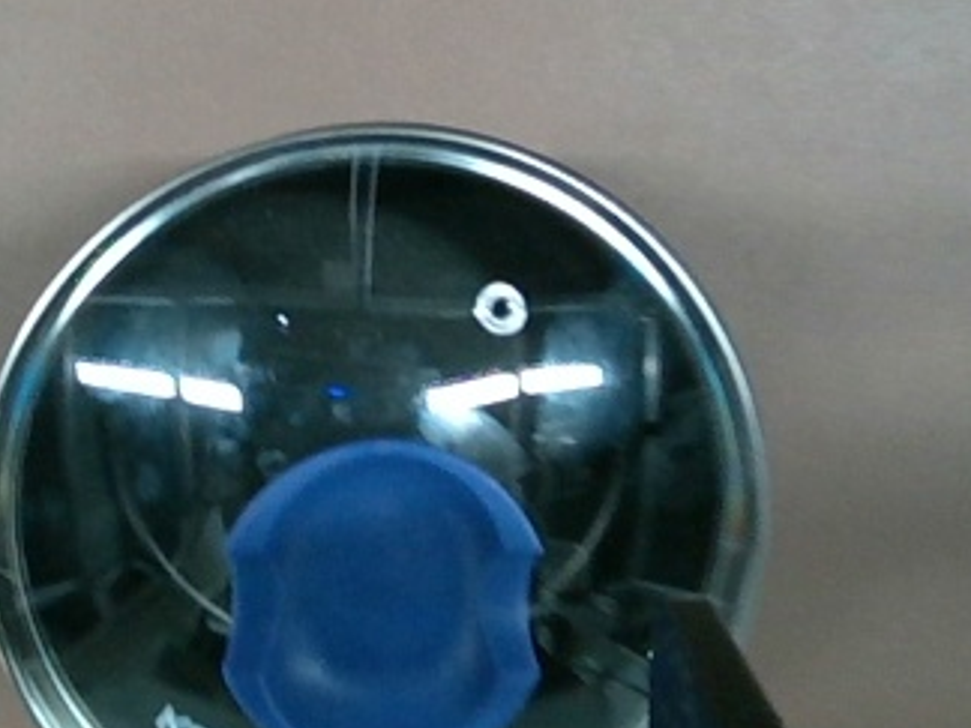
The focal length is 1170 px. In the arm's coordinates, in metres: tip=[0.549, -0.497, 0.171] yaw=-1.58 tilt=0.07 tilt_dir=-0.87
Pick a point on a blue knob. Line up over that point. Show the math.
Blue knob: at (385, 558)
Spot straight below the gripper: (320, 570)
Error right in the image ≈ 0.012 m
Error up in the image ≈ 0.001 m
Image right, in the arm's axes = (cos(yaw), sin(yaw)) = (cos(-1.58), sin(-1.58)) = (-0.009, -1.000)
Image up, in the arm's axes = (-sin(yaw), cos(yaw)) = (1.000, -0.009)
Move = error right × image right + error up × image up = 0.012 × (-0.009, -1.000) + 0.001 × (1.000, -0.009) = (0.001, -0.012) m
Goal = tip + move = (0.549, -0.497) + (0.001, -0.012) = (0.550, -0.509) m
Length of the move = √(0.001² + (-0.012)²) = 0.012 m
Lined up before moving (within 0.02 m)? 0.012 < 0.02, so yes
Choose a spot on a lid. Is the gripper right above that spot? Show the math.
Lid: at (385, 618)
Spot straight below the gripper: (320, 570)
Error right in the image ≈ 0.011 m
Error up in the image ≈ -0.010 m
Image right, in the arm's axes = (cos(yaw), sin(yaw)) = (cos(-1.58), sin(-1.58)) = (-0.009, -1.000)
Image up, in the arm's axes = (-sin(yaw), cos(yaw)) = (1.000, -0.009)
Move = error right × image right + error up × image up = 0.011 × (-0.009, -1.000) + (-0.010) × (1.000, -0.009) = (-0.010, -0.011) m
Goal = tip + move = (0.549, -0.497) + (-0.010, -0.011) = (0.539, -0.508) m
Length of the move = √((-0.010)² + (-0.011)²) = 0.015 m
Lined up (within 0.02 m)? 0.015 < 0.02, so yes
